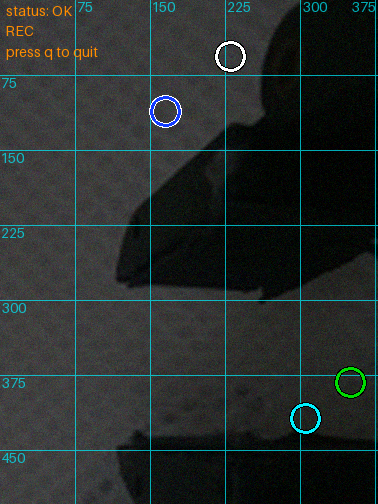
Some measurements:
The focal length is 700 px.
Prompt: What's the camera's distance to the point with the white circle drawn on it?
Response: 12.8 centimetres.

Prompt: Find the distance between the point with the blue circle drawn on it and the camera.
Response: 13.2 centimetres.

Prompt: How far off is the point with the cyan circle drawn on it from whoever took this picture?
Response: 10.7 centimetres.

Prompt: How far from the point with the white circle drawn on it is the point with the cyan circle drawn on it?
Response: 6.1 centimetres.

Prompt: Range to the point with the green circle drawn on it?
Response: 10.5 centimetres.

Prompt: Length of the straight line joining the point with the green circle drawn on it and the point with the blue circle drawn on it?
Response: 5.8 centimetres.

